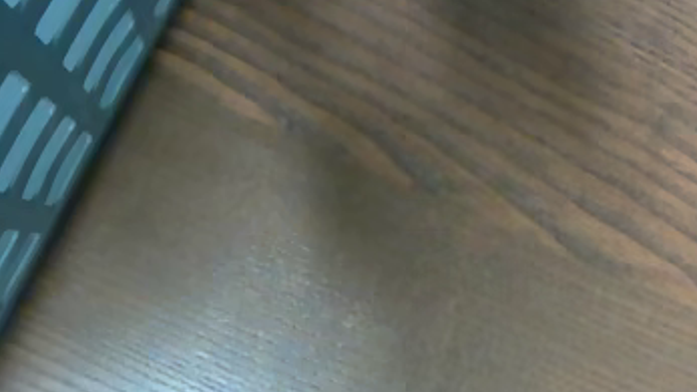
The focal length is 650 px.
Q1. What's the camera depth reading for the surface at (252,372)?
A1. 267 millimetres.

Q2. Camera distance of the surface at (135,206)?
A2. 274 millimetres.

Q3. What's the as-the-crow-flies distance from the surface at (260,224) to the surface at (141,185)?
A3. 50 millimetres.

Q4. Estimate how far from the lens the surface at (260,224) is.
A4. 276 millimetres.

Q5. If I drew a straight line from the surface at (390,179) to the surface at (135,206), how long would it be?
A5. 105 millimetres.

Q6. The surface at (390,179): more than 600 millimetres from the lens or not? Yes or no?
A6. No.

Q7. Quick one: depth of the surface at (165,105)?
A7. 282 millimetres.

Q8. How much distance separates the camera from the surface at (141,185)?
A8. 276 millimetres.

